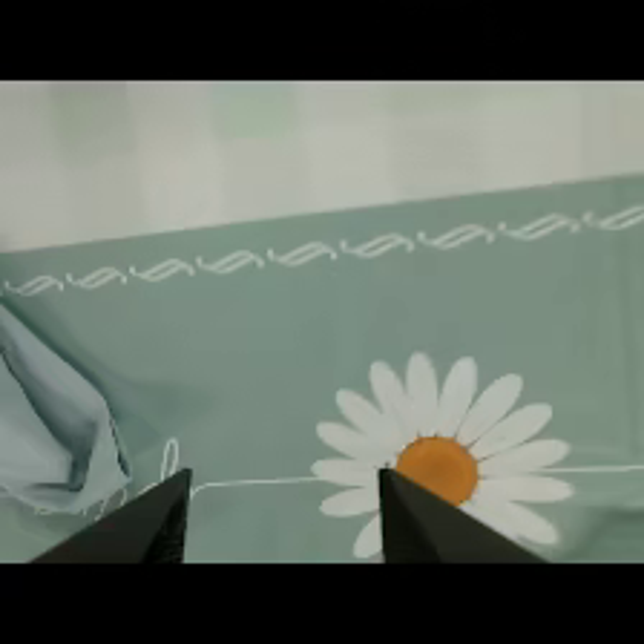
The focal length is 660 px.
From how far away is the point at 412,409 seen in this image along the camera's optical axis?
0.32 meters

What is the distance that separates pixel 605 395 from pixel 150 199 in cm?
23.3

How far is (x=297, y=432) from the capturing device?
33.0cm

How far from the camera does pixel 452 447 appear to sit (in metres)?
0.32

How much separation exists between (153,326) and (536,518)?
20.9cm

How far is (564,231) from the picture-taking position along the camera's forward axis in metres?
0.29

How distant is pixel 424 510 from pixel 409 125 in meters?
0.20

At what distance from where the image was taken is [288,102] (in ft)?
1.00

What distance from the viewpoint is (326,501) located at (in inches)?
13.13

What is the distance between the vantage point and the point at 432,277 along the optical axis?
0.31 m

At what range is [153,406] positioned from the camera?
1.117 feet

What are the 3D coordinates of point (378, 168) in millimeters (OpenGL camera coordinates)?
(45, 88, -303)

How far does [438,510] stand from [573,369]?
0.568ft

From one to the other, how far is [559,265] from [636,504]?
118 mm

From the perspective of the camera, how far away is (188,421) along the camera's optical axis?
0.34 metres

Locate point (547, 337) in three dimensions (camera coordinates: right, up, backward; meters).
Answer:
(0.123, 0.010, -0.302)

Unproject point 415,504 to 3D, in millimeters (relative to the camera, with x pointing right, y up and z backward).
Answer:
(34, -37, -165)

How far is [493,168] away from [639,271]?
0.08 meters
